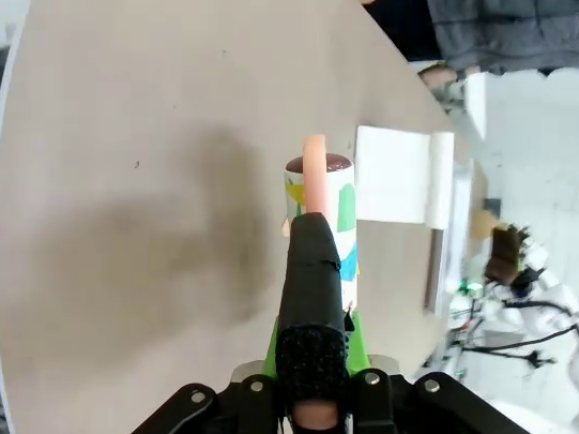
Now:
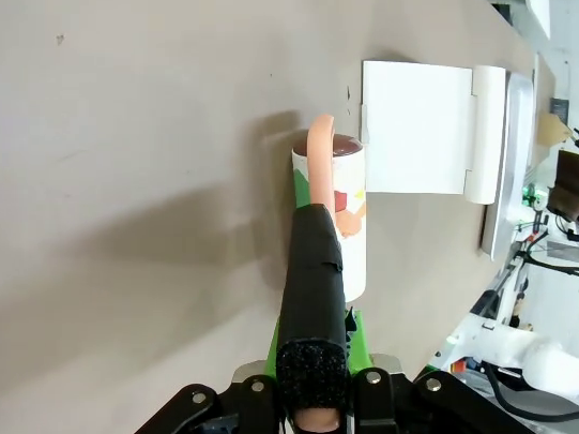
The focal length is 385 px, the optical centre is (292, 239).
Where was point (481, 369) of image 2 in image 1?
hidden
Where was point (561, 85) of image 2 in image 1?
[493, 187]
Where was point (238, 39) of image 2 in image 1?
[299, 92]
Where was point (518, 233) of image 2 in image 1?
[453, 320]
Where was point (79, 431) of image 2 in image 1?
[167, 345]
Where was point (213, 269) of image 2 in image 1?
[271, 239]
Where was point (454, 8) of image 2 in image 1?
[411, 101]
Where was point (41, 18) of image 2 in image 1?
[217, 39]
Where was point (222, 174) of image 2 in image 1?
[284, 174]
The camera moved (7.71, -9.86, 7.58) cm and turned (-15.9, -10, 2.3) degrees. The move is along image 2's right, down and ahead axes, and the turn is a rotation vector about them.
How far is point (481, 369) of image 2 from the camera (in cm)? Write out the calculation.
In image 1: hidden, so can't triangulate
Depth by eye ≈ 99.3 cm
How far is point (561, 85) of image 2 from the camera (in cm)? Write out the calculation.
In image 1: (493, 187)
Lens distortion: too large to triangulate
Depth by eye ≈ 294.5 cm
